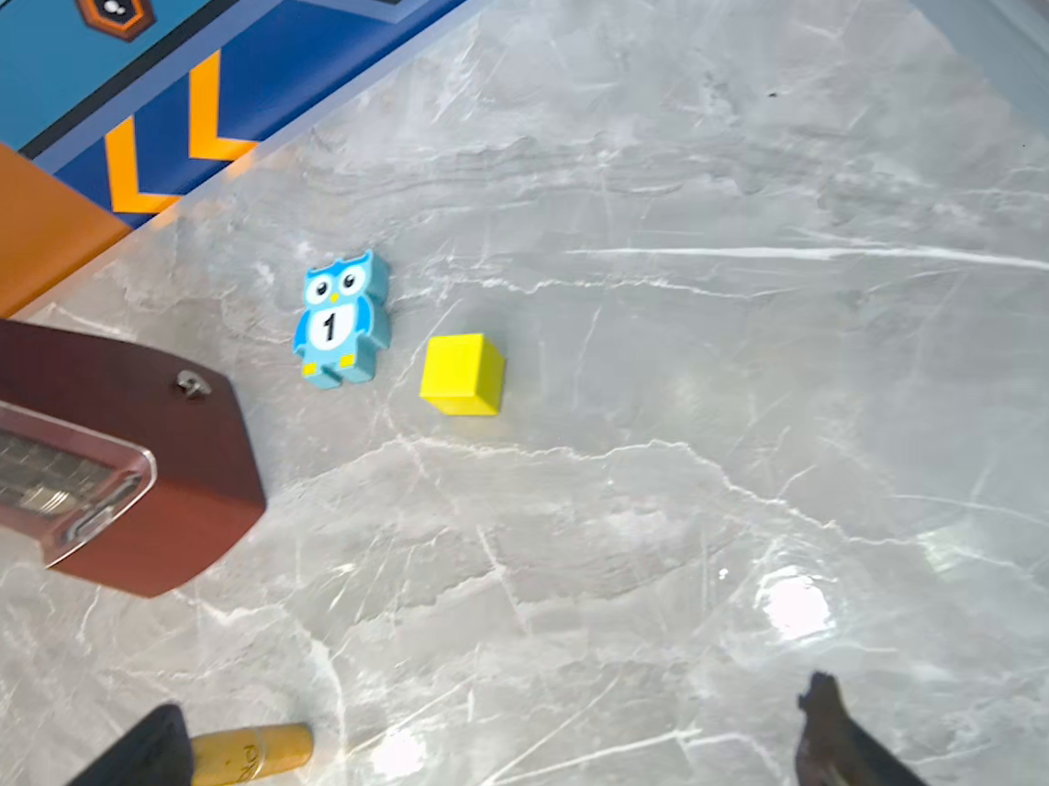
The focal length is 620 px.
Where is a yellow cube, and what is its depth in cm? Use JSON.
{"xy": [467, 366], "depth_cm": 28.8}
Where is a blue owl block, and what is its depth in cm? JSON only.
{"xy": [344, 324], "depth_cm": 34.3}
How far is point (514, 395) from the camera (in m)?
0.307
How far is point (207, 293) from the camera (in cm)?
42.9
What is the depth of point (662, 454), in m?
0.269
